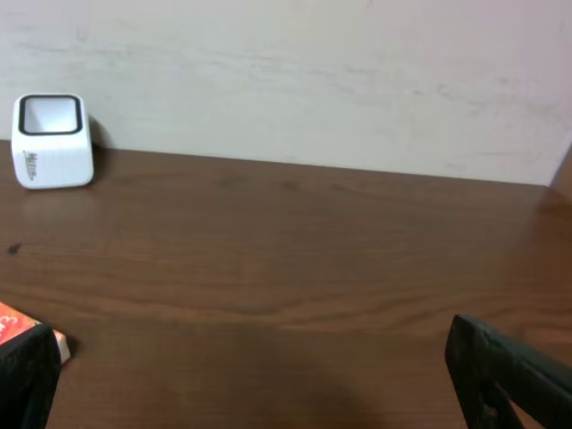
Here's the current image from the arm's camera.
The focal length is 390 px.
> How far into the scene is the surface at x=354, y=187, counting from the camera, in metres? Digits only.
0.585
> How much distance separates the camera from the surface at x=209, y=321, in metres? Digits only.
0.317
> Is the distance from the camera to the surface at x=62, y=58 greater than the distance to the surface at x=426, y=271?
Yep.
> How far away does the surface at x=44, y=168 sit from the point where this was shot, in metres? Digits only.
0.436
